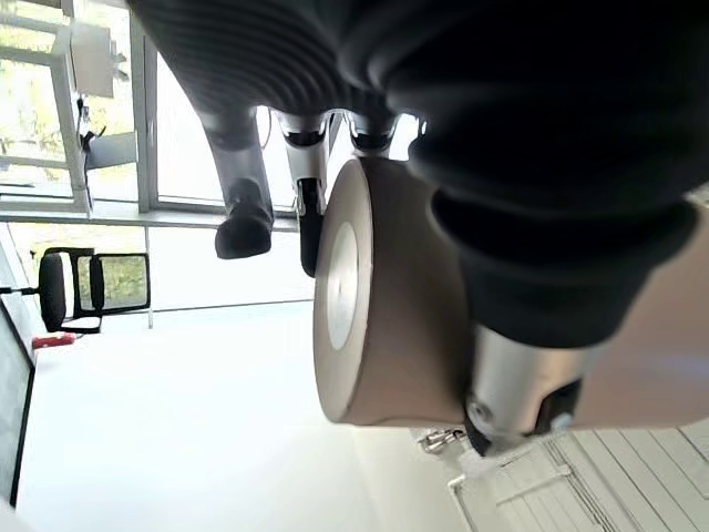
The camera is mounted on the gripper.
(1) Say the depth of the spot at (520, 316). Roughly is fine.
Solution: About 62mm from the camera.
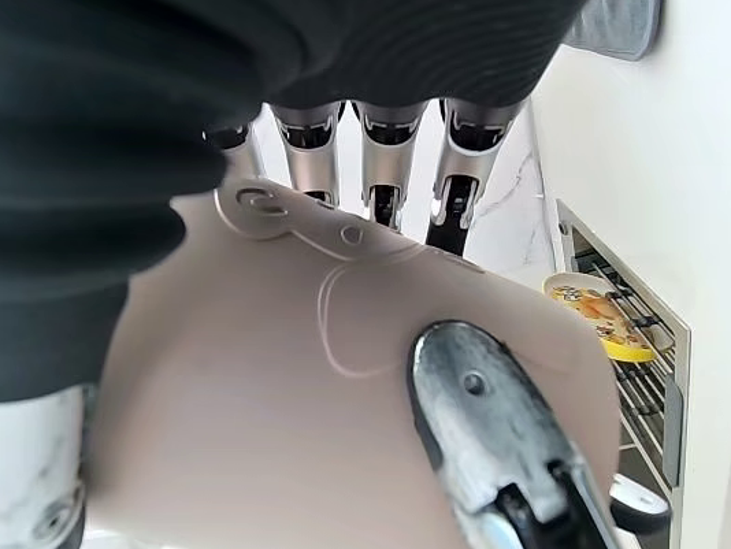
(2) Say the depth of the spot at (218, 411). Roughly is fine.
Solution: About 82mm from the camera.
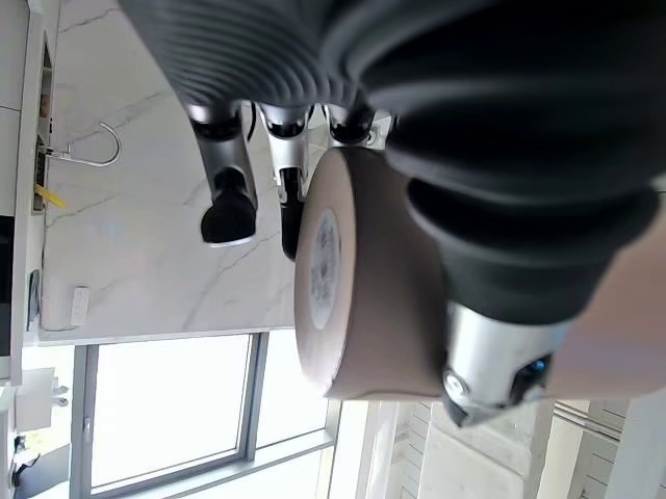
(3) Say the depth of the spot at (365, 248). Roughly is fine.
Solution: About 83mm from the camera.
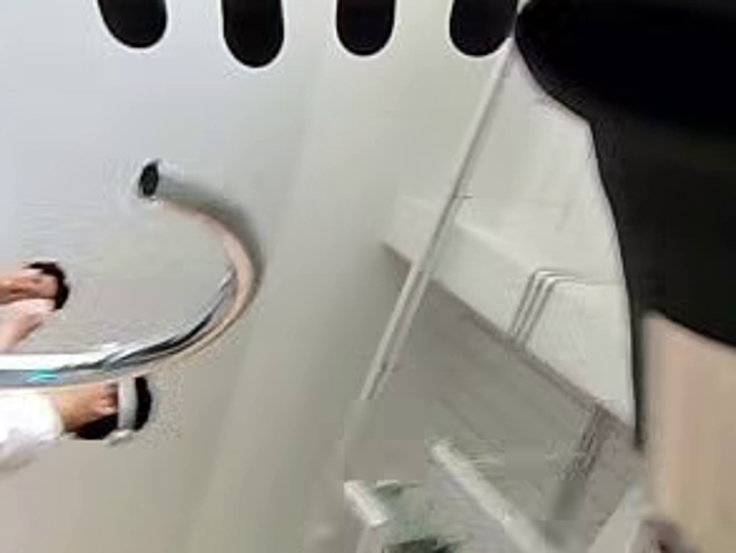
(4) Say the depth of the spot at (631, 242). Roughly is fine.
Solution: About 80mm from the camera.
